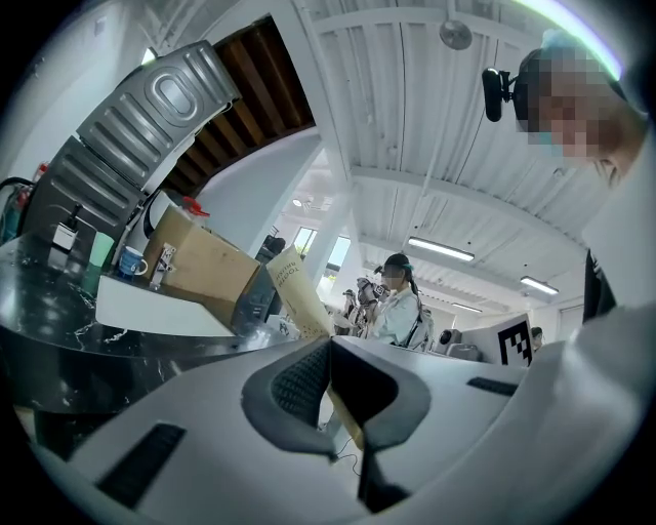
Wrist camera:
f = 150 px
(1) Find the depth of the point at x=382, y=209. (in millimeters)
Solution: Around 2517 millimeters.
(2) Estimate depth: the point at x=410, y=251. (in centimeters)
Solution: Depth: 301.6 centimeters.
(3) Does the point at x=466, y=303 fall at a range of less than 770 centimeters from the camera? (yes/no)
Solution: Yes
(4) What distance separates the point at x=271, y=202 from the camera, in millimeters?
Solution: 1245 millimeters, roughly.
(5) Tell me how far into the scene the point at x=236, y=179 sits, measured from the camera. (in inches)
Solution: Looks like 62.8 inches.
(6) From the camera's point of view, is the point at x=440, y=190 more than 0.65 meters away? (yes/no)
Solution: Yes
